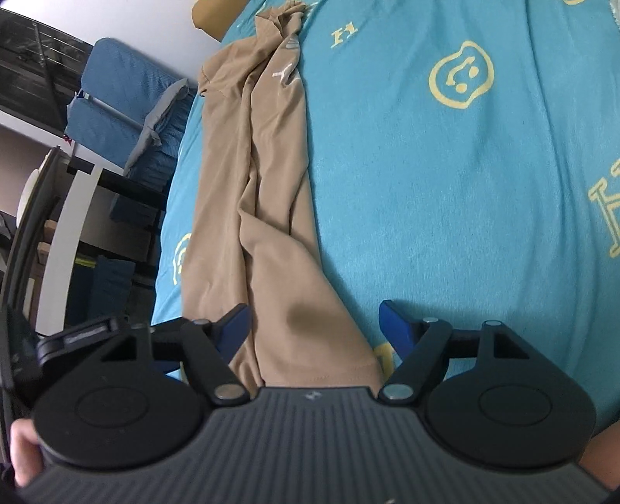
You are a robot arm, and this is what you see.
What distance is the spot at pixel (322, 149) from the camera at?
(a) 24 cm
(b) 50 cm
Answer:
a
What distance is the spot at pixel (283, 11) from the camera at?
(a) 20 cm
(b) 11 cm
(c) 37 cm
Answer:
c
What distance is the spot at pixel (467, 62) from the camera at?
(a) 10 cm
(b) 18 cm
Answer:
b
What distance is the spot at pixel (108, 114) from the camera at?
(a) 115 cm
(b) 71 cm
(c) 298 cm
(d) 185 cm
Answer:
a
